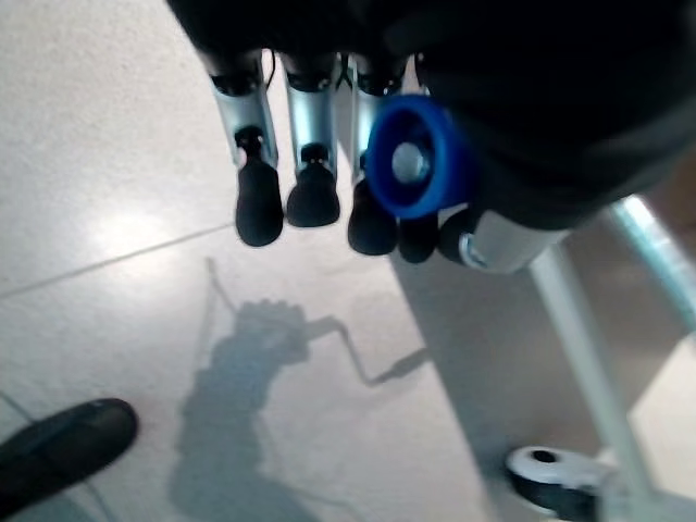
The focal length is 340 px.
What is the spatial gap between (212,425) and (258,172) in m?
0.410

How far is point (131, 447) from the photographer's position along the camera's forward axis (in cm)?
39.2

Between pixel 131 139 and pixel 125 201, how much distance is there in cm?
8.6

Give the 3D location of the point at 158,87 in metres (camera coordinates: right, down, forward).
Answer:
(-0.272, -0.267, 0.475)

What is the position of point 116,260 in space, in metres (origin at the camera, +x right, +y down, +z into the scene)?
(-0.292, -0.024, 0.421)

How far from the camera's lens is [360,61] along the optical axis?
0.313 feet

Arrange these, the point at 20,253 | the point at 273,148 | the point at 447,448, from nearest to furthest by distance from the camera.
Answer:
the point at 273,148
the point at 20,253
the point at 447,448

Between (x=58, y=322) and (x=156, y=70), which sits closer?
(x=58, y=322)

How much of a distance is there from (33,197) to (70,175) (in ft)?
0.151

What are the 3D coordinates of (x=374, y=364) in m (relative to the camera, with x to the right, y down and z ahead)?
(0.030, 0.131, 0.525)

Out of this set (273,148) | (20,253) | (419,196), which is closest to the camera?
(419,196)

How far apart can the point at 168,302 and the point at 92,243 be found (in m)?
0.110

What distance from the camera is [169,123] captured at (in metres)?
0.472

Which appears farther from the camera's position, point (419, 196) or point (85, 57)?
point (85, 57)

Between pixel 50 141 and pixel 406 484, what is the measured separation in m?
0.659

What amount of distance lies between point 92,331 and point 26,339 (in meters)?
0.061

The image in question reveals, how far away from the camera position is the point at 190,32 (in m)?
0.078

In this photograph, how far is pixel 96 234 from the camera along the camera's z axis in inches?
16.41

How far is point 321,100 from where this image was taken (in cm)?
12.0

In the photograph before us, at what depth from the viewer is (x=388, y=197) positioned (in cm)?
10.8

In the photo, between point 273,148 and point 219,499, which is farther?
point 219,499

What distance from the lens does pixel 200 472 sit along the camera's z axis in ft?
1.364

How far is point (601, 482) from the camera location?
18.52 inches
